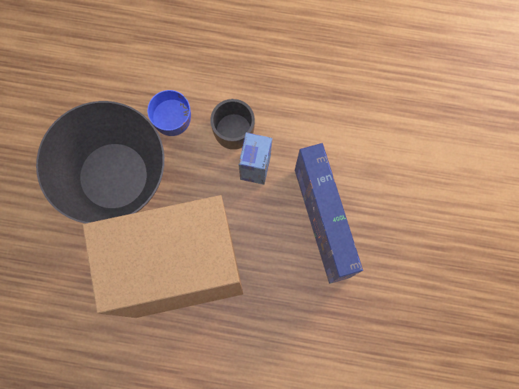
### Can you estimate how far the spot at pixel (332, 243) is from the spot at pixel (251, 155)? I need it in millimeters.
125 mm

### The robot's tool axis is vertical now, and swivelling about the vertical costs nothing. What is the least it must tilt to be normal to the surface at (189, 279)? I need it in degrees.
0 deg

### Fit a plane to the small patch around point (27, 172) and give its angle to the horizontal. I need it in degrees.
0 deg

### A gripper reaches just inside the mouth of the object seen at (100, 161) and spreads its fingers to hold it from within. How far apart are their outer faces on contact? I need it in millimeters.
128 mm

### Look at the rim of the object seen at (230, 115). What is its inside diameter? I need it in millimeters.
42 mm

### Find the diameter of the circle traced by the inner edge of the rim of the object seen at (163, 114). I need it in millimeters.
46 mm

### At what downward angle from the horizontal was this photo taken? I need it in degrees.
78 deg

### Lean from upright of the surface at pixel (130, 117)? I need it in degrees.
20 deg

